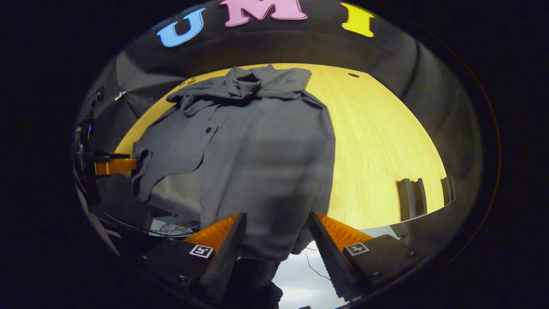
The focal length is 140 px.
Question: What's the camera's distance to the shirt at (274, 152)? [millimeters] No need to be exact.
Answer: ~201 millimeters

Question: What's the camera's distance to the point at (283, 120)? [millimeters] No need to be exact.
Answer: ~248 millimeters

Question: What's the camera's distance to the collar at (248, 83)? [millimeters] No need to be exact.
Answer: ~252 millimeters

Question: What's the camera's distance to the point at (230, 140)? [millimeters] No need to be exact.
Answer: ~225 millimeters

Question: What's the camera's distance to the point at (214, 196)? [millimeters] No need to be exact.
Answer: ~161 millimeters

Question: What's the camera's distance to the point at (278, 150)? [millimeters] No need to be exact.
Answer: ~202 millimeters

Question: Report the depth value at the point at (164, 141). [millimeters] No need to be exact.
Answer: ~263 millimeters

